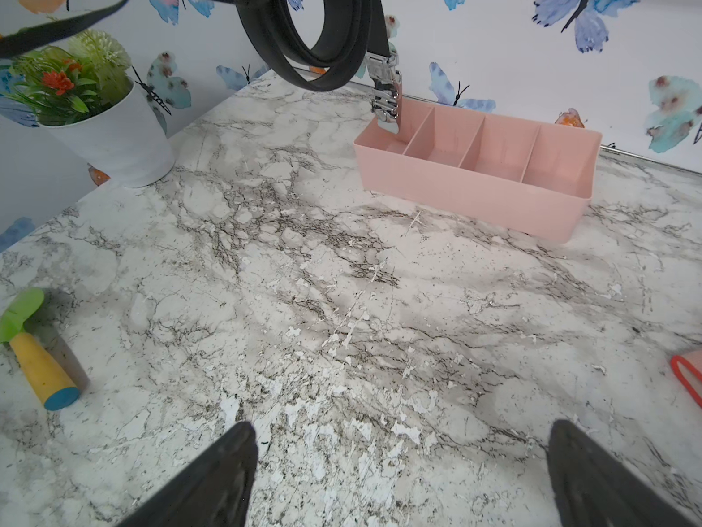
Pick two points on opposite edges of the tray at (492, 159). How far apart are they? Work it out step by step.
Real size ~ 12.8 cm
Edge pixels: (464, 215), (482, 113)
Size in the image = sqrt((482 - 464)**2 + (215 - 113)**2) = 104 px
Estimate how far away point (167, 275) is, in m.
0.39
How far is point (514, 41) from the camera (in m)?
0.45
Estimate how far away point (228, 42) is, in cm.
63.4
